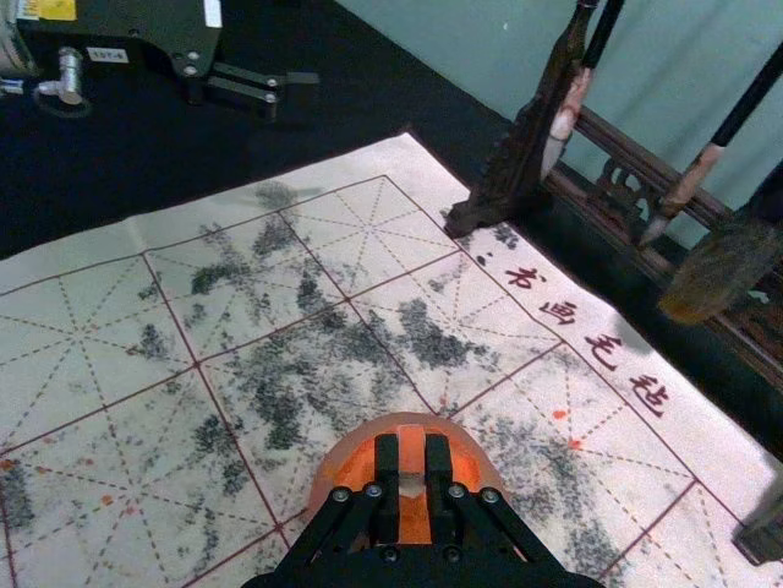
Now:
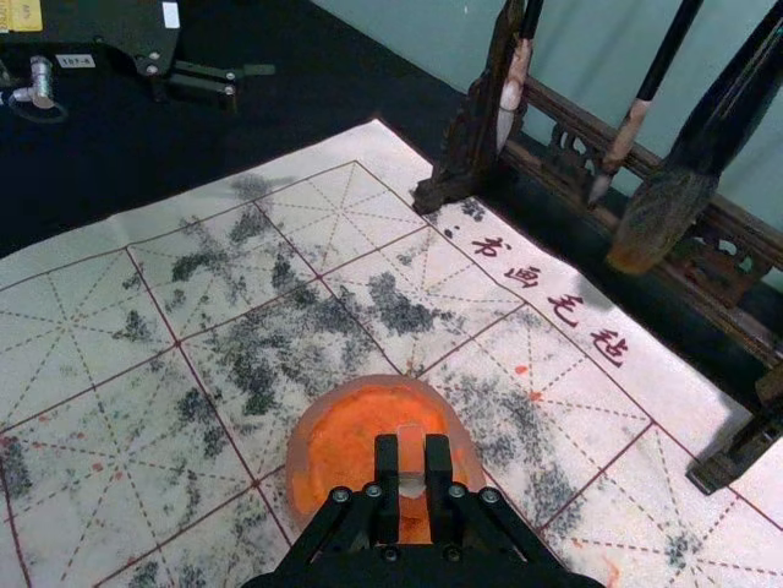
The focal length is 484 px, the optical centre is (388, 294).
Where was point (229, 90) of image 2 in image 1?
[270, 97]
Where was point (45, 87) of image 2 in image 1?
[74, 81]
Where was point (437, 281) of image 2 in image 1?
[470, 311]
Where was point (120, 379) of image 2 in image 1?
[133, 400]
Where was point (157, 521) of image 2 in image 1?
[170, 565]
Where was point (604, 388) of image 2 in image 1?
[646, 440]
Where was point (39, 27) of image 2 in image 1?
[72, 16]
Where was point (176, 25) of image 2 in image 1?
[218, 24]
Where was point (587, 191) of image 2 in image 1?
[639, 232]
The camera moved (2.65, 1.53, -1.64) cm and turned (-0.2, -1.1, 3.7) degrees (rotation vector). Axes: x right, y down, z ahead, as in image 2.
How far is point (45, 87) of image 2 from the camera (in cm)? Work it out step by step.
Match in image 1: (74, 81)
Lens distortion: small
With the camera's turn undone = (74, 81) rotated by (0.2, 1.1, -3.7) degrees = (74, 102)
Parallax in x = 74 - 45 = 29 px
Pixels from centre = 74 - 388 = -314 px
Depth = (focal length * move right - pixels from centre * move ahead) / parallax = (484 * 2.65 - (-314) * (-1.64)) / 29 = (1282.6 - 514.96) / 29 = 767.64 / 29 = 26.5 cm
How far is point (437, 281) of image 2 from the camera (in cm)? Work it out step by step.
Match in image 1: (470, 311)
Lens distortion: small
With the camera's turn undone = (470, 311) rotated by (0.2, 1.1, -3.7) degrees = (480, 304)
Parallax in x = 480 - 437 = 43 px
Pixels from centre = 480 - 388 = 92 px
Depth = (focal length * move right - pixels from centre * move ahead) / parallax = (484 * 2.65 - 92 * (-1.64)) / 43 = (1282.6 - (-150.88)) / 43 = 1433.48 / 43 = 33.3 cm
